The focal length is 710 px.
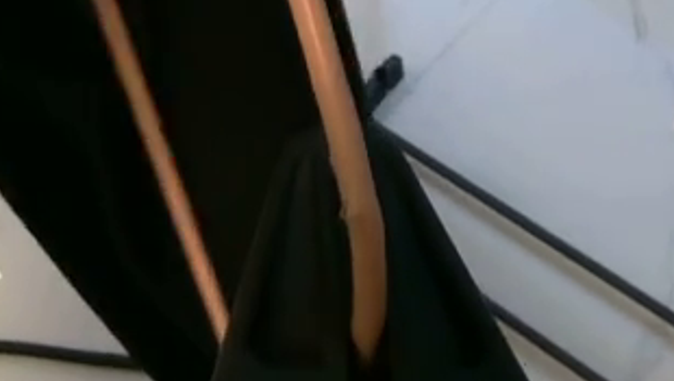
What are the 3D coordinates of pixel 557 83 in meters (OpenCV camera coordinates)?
(0.373, -0.183, 1.226)

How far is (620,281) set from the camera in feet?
3.531

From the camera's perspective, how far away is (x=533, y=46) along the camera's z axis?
1258 millimetres

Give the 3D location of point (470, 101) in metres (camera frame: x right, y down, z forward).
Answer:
(0.226, -0.154, 1.226)

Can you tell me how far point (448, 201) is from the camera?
1155mm

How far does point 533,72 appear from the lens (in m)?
1.239

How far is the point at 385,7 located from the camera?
1313mm

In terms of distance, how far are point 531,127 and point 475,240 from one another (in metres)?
0.224

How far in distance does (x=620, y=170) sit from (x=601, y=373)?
1.063 feet

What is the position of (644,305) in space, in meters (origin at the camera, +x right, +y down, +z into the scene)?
(0.446, 0.168, 1.069)

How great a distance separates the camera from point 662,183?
3.761ft

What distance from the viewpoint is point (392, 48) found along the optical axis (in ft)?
4.199

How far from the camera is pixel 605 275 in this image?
108.3 centimetres

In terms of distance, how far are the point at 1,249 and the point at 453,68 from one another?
2.787ft

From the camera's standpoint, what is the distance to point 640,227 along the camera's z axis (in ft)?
3.678
